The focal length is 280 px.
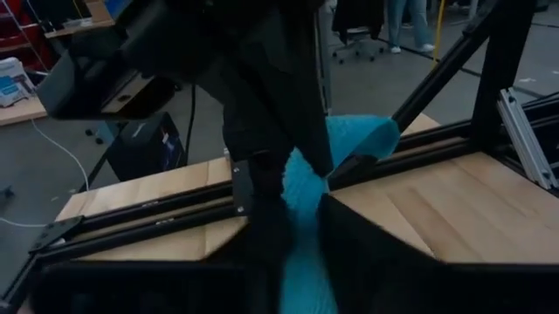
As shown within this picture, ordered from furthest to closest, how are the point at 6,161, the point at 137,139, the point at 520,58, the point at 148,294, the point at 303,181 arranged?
the point at 6,161 > the point at 137,139 > the point at 520,58 > the point at 303,181 > the point at 148,294

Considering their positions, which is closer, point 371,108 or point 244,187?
point 244,187

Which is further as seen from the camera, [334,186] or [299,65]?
[334,186]

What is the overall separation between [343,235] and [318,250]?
24 millimetres

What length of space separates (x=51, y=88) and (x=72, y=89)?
12mm

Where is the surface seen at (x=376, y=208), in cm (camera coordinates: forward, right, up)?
(41.1, 13.8, -7.0)

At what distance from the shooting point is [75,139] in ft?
9.957

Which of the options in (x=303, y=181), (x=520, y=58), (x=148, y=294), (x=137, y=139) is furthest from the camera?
(x=137, y=139)

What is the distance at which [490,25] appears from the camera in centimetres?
35.3

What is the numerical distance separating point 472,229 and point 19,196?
9.834 ft

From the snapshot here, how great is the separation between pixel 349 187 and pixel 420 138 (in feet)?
0.534

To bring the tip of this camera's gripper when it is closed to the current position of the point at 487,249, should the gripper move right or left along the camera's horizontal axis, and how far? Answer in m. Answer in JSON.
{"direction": "right", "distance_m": 0.231}

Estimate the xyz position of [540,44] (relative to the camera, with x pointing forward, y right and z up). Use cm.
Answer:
(289.6, 266.9, 119.4)

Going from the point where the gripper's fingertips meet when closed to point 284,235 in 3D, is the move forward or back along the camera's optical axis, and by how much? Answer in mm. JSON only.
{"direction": "back", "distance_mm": 36}

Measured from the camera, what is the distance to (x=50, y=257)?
415 mm

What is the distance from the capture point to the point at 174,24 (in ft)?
0.334

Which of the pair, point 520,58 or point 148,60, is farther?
point 520,58

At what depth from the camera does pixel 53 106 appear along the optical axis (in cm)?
12.6

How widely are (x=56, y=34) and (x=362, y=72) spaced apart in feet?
11.167

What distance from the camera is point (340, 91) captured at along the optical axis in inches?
106.97

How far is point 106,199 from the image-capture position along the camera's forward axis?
0.544m

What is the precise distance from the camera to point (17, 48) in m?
3.141

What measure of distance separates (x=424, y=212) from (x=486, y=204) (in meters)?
0.082

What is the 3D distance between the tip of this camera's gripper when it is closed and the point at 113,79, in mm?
112

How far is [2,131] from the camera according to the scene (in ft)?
11.786

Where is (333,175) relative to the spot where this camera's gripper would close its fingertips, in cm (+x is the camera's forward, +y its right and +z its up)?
(34.1, 7.1, -0.6)

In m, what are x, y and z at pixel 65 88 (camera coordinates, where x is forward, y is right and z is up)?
(0.124, -0.096, 0.032)
